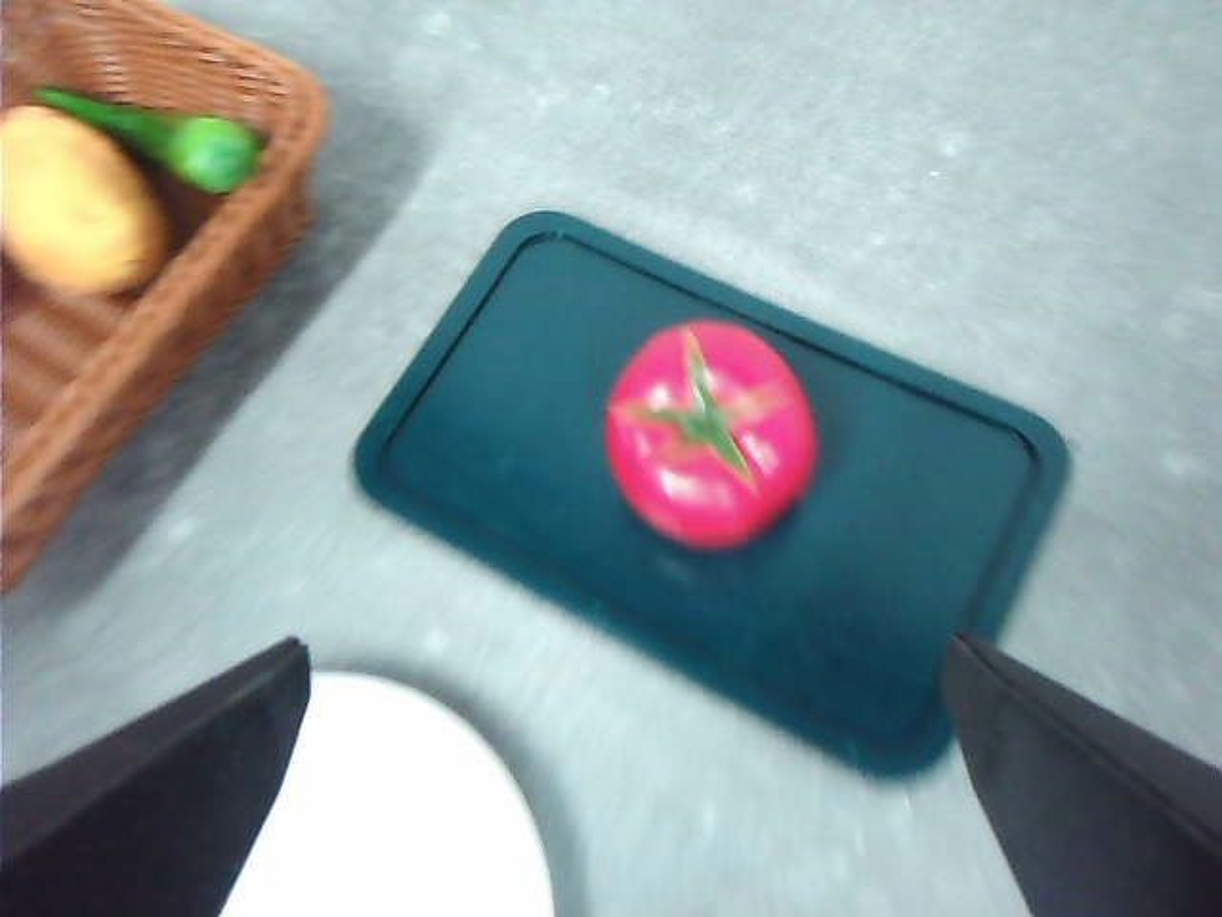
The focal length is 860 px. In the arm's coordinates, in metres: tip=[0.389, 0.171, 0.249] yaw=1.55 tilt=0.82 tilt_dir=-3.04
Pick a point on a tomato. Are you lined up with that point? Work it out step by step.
Tomato: at (711, 432)
Going straight down, the gripper lands at: (702, 788)
Offset right in the image ≈ 0.010 m
Offset up in the image ≈ 0.106 m
Image right, in the arm's axes = (cos(yaw), sin(yaw)) = (cos(1.55), sin(1.55)) = (0.021, 1.000)
Image up, in the arm's axes = (-sin(yaw), cos(yaw)) = (-1.000, 0.021)
Move = offset right · image right + offset up · image up = 0.010 · (0.021, 1.000) + 0.106 · (-1.000, 0.021) = (-0.106, 0.012) m
Target = tip + move = (0.389, 0.171) + (-0.106, 0.012) = (0.283, 0.183) m
Length of the move = √((-0.106)² + 0.012²) = 0.107 m
Lined up (within 0.02 m)? 0.107 ≥ 0.02, so no
